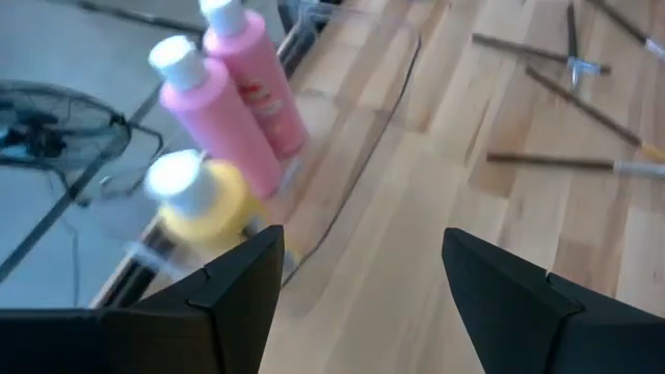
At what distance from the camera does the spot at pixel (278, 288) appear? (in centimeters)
10.0
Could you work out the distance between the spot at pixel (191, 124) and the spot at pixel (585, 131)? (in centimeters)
35.0
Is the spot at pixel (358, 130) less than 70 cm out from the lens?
Yes.
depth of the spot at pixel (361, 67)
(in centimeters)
40.8
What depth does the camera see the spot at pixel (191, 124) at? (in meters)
0.236
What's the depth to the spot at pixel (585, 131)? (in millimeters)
318
